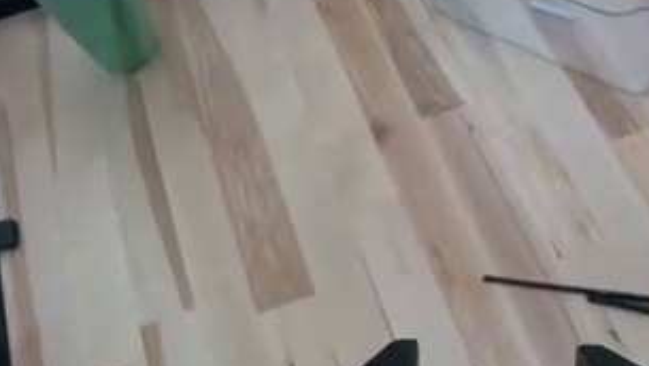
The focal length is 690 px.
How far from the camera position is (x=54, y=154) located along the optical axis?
0.65 meters

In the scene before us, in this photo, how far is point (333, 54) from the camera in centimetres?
65.1

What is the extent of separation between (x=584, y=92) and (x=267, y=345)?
1.097 feet

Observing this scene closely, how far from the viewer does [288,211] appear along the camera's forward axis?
57.2cm

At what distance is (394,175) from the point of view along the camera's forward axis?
569mm

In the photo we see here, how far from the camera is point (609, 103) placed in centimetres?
56.3

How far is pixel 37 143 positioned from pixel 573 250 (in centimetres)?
47.3

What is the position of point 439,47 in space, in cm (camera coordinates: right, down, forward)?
(10.5, -12.1, 63.1)

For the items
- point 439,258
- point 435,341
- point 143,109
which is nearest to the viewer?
point 435,341

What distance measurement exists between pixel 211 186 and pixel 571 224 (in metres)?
0.30

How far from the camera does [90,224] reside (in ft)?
1.98

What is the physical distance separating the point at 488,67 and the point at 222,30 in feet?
0.84

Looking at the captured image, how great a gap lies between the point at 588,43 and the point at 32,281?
483 millimetres

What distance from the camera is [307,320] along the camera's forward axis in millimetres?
518

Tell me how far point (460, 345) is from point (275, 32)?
1.154ft

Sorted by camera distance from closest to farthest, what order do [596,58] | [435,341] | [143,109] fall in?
[435,341], [596,58], [143,109]

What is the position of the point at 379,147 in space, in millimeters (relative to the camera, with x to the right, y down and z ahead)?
(48, -29, 586)

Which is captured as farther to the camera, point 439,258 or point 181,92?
point 181,92

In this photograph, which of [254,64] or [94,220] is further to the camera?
[254,64]

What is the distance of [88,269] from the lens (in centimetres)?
58.2

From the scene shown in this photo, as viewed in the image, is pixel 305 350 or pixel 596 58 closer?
pixel 305 350

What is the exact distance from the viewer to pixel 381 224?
0.55 metres

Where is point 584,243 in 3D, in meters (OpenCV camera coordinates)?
(0.197, 0.045, 0.502)
